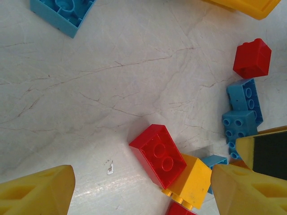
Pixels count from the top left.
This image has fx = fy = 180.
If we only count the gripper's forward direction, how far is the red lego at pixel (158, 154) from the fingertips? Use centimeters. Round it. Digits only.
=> 5
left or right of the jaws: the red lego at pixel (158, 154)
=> right
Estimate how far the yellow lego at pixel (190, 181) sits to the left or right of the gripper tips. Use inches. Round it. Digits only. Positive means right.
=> 2
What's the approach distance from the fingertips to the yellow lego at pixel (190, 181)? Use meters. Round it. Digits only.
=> 0.04
